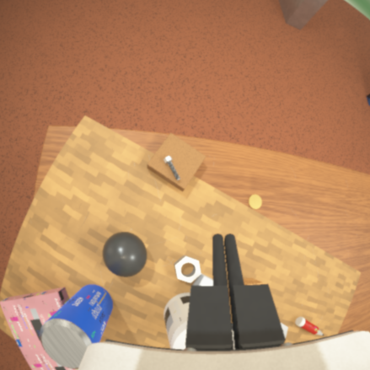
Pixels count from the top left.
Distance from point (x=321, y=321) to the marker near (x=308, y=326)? roughly 5.7 centimeters
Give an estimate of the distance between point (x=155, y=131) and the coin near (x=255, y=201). 88.5 centimeters or so.
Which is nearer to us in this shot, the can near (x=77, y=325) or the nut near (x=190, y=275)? It's the can.
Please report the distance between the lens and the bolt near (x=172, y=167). It's roughly 28.5 centimeters from the lens.
